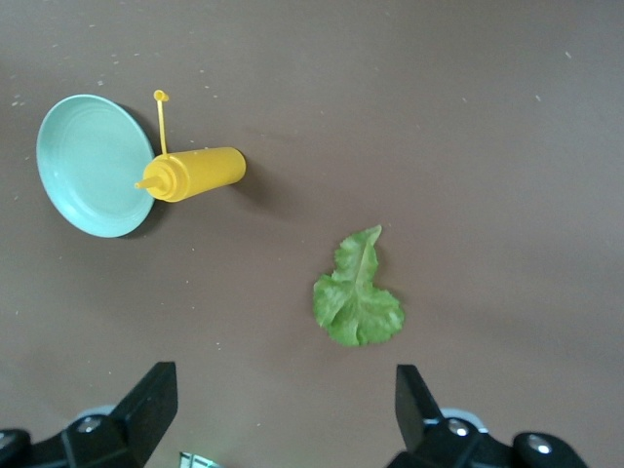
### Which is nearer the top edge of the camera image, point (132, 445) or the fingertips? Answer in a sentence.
The fingertips are nearer the top of the camera image than point (132, 445).

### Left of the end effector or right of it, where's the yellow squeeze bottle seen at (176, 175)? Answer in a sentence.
To line up with the yellow squeeze bottle seen at (176, 175), the gripper must shift left.

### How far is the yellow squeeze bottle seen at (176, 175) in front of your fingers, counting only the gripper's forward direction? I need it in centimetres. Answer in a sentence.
Along the tool axis, the yellow squeeze bottle seen at (176, 175) sits beyond the tool tip by 20.8 cm.

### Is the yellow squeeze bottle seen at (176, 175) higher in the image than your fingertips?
Yes.

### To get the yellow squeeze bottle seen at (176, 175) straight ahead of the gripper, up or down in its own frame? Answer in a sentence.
In the end effector's frame, the vertical direction toward the yellow squeeze bottle seen at (176, 175) is up.

